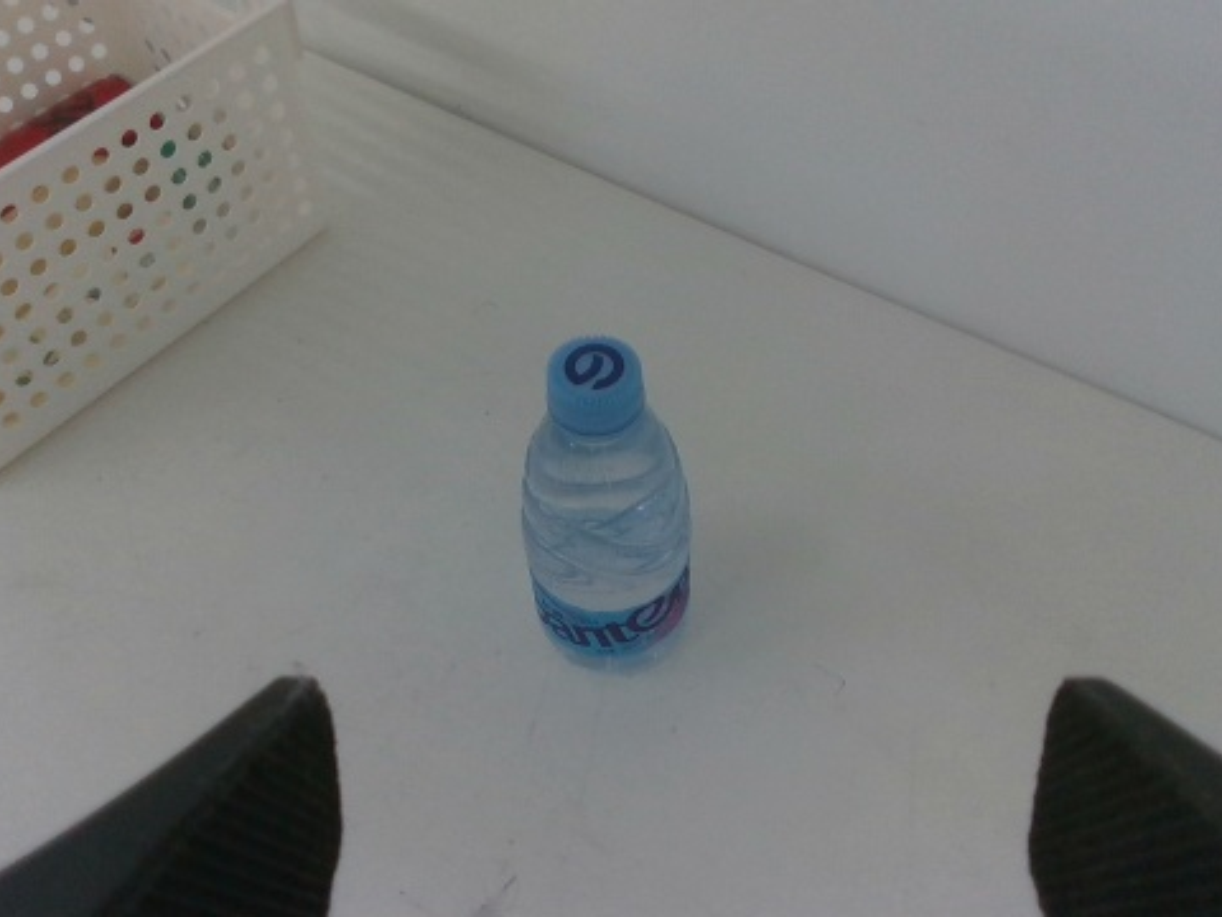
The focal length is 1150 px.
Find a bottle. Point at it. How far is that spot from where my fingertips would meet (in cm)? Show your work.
Where the fingertips would meet: pixel (686, 764), depth ≈ 11.9 cm
Bottle: pixel (604, 482), depth ≈ 39.7 cm
Forward = object depth − fingertip depth = 39.7 − 11.9 = 27.8 cm
Right of the fingertips ≈ -1.3 cm
Down from the fingertips ≈ -2.3 cm
Total distance = √(forward² + right² + down²) = √(27.8² + (-1.3)² + (-2.3)²) = 27.9 cm
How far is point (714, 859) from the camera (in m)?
0.448
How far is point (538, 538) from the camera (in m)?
0.430
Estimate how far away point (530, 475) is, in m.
0.415
